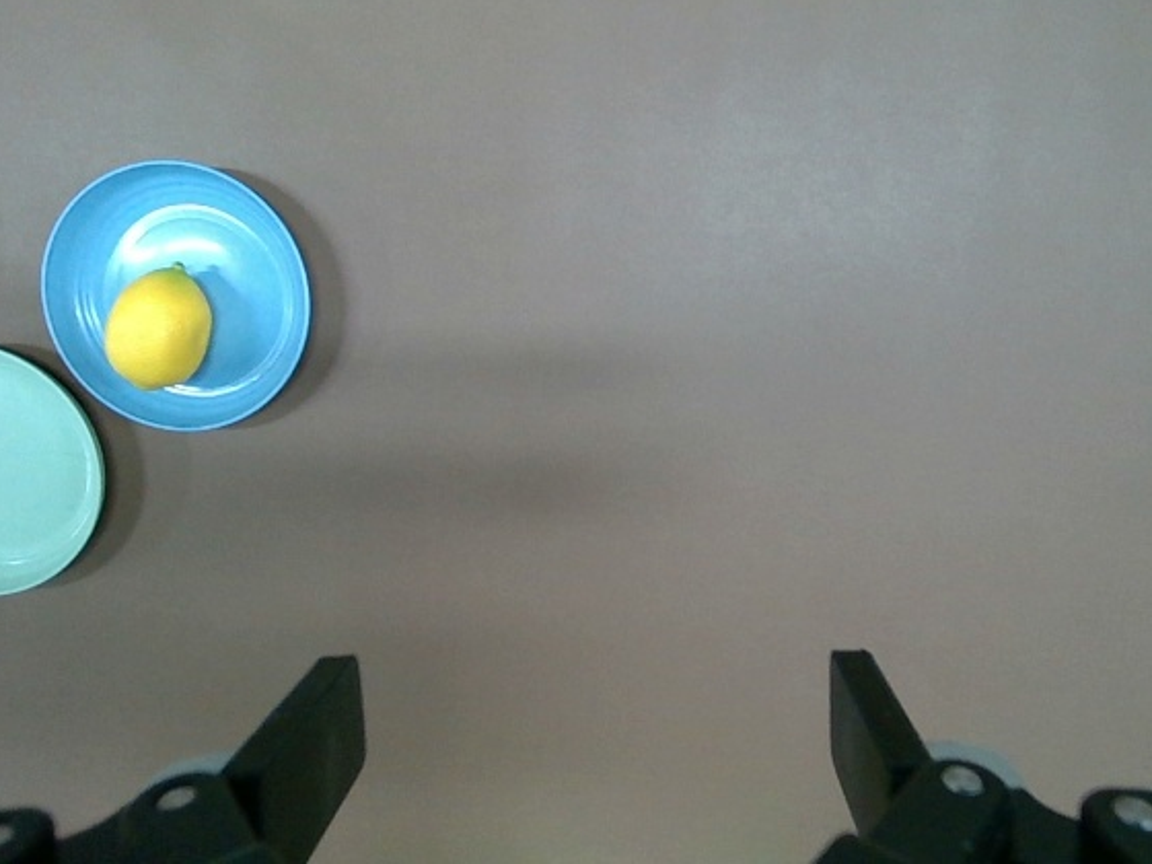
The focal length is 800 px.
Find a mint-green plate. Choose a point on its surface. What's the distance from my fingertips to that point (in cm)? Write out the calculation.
Where the fingertips would meet: pixel (598, 663), depth: about 16.4 cm
Mint-green plate: pixel (44, 453), depth: about 61.9 cm
Ahead = object depth - fingertip depth = 61.9 - 16.4 = 45.5 cm
Right of the fingertips: about -46.6 cm
Down from the fingertips: about 0.3 cm
Total distance = sqrt(ahead^2 + right^2 + down^2) = sqrt(45.5^2 + (-46.6)^2 + 0.3^2) = 65.1 cm
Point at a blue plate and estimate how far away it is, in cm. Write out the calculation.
Position in the image: (155, 214)
Opposite edges: (175, 161), (175, 428)
Size in the image = 428 - 161 = 267 px
Physical size: about 20.0 cm
Depth = focal length * physical size / size in the image = 800 * 20.0 / 267 = 59.9 cm
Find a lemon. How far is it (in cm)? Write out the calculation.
Position in the image: (159, 324)
Opposite edges: (128, 285), (188, 375)
Size in the image = sqrt((188 - 128)^2 + (375 - 285)^2) = 108 px
Physical size: about 7.4 cm
Depth = focal length * physical size / size in the image = 800 * 7.4 / 108 = 54.8 cm
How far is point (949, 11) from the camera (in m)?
0.568
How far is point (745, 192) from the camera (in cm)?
58.9
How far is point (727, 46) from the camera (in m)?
0.575
